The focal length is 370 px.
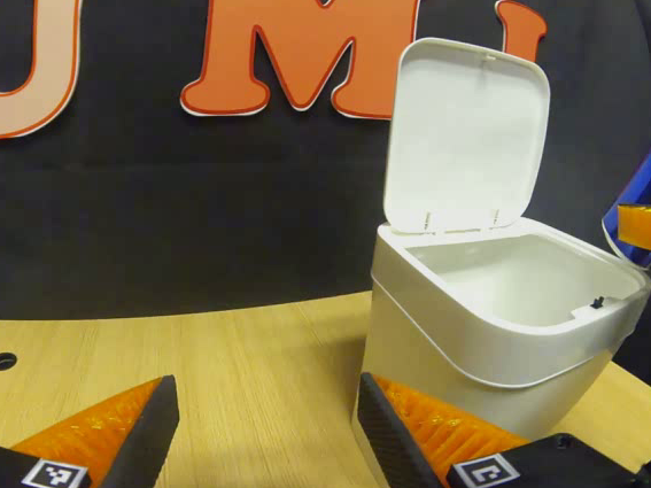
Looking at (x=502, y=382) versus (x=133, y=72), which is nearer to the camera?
(x=502, y=382)

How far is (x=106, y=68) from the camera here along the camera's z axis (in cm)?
35.2

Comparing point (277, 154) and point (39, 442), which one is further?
point (277, 154)

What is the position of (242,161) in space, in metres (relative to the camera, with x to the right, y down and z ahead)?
(-0.115, -0.133, 0.497)

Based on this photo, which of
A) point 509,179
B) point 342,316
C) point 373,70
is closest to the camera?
point 509,179

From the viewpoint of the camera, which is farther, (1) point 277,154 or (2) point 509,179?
(1) point 277,154

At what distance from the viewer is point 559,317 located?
0.326m

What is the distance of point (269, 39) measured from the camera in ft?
1.346

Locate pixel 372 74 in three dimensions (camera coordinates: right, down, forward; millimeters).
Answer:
(79, -280, 487)

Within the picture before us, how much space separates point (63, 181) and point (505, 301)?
1.973ft

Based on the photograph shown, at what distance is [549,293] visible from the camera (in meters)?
0.341

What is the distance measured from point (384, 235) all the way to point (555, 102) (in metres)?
0.610

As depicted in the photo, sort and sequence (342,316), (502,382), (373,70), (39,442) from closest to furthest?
1. (39,442)
2. (502,382)
3. (373,70)
4. (342,316)

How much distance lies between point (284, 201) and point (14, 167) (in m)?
0.412

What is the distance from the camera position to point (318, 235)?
0.615 meters

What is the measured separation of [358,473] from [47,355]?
1.708 ft

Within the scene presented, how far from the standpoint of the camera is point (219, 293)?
0.608 m

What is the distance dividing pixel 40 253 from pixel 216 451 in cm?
42.4

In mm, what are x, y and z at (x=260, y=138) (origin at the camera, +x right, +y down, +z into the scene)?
(-88, -168, 488)

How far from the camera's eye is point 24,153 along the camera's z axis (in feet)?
1.178

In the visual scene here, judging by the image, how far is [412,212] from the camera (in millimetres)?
330

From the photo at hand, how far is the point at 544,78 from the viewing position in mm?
284
